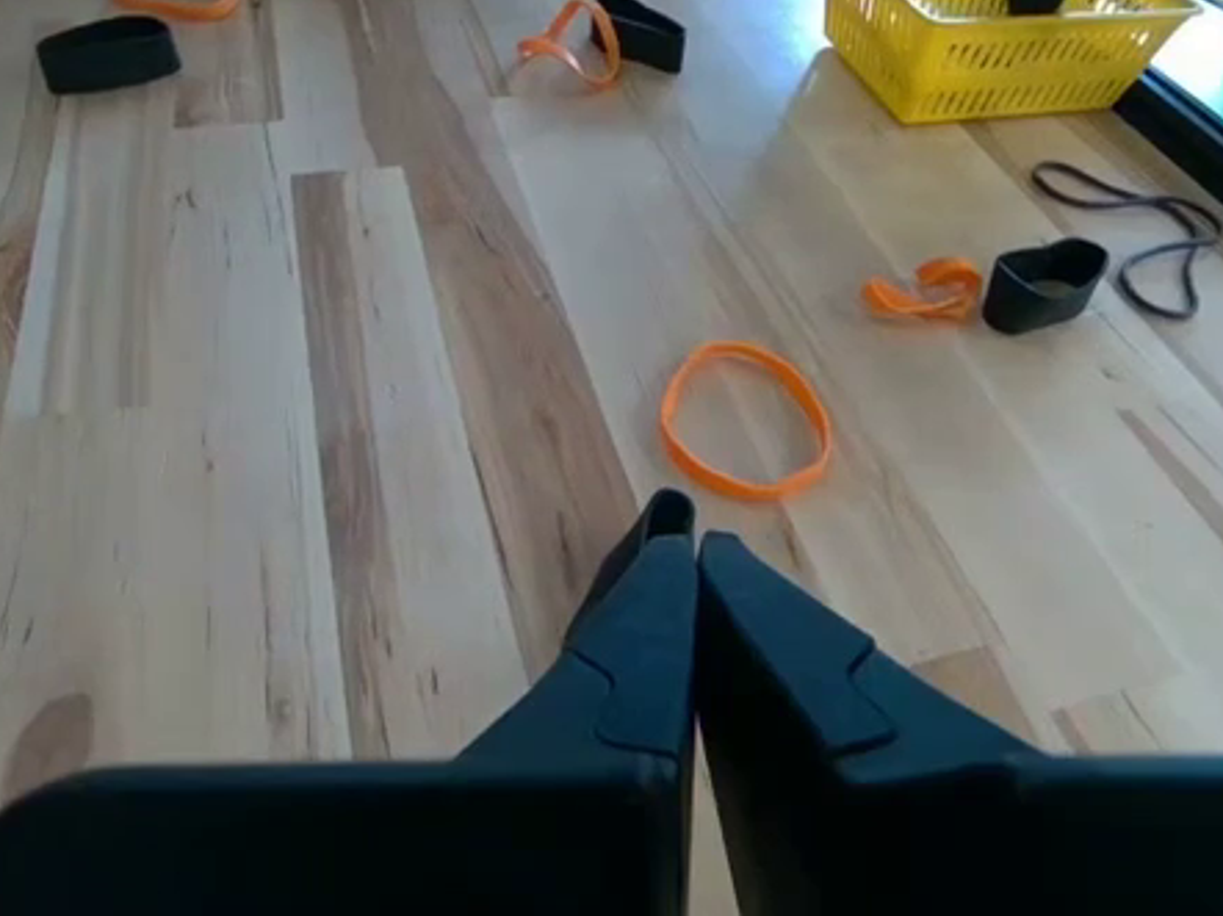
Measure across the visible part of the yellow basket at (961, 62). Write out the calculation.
True span ≈ 16.1 cm
Edge pixels: (825, 20), (1171, 32)
Apparent span = sqrt((1171 - 825)^2 + (32 - 20)^2) = 346 px
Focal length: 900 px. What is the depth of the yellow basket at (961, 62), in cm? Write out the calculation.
Depth = focal length * true span / apparent span = 900 * 16.1 / 346 = 41.9 cm
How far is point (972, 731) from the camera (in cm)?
6.1
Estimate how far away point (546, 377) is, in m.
0.296
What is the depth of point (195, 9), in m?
0.420
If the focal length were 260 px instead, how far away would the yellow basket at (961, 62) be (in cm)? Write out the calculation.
Depth = focal length * true span / apparent span = 260 * 16.1 / 346 = 12.1 cm
